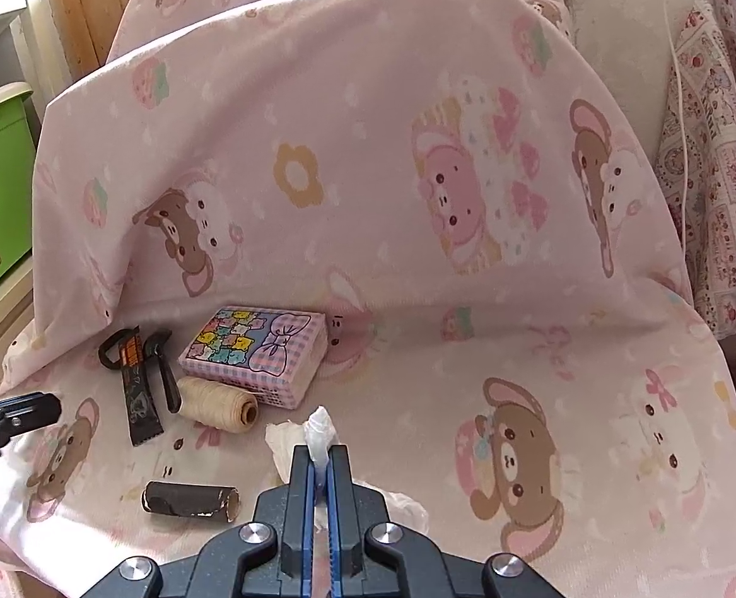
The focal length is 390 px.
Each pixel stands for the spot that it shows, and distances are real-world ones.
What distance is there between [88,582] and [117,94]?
263 millimetres

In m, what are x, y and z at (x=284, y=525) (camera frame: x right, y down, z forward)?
(-0.017, 0.049, 0.073)

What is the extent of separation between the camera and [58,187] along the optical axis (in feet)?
0.634

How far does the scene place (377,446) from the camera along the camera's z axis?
17.5 centimetres

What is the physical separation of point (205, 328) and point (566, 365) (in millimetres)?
214

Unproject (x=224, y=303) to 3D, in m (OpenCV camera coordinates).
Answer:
(-0.095, 0.002, 0.246)

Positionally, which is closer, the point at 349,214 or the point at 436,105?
the point at 436,105

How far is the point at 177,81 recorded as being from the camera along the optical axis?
15.5 centimetres

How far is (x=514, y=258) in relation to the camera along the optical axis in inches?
7.45

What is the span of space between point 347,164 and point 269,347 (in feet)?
0.334

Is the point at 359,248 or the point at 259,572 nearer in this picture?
the point at 259,572

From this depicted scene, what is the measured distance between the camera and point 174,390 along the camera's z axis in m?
0.190

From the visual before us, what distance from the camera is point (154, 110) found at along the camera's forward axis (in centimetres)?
16.2

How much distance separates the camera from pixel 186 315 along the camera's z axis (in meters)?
0.255

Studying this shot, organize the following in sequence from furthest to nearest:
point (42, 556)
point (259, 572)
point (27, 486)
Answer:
point (27, 486), point (42, 556), point (259, 572)

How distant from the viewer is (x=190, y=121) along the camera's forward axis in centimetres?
15.9

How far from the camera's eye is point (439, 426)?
181 mm

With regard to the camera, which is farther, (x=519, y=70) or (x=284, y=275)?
(x=284, y=275)

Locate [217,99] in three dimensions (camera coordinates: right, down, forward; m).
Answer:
(-0.065, -0.096, 0.154)

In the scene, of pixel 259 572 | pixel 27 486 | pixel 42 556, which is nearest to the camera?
pixel 259 572

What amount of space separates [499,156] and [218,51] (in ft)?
0.457

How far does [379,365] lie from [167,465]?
0.131 metres

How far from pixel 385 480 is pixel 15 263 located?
24.07 inches
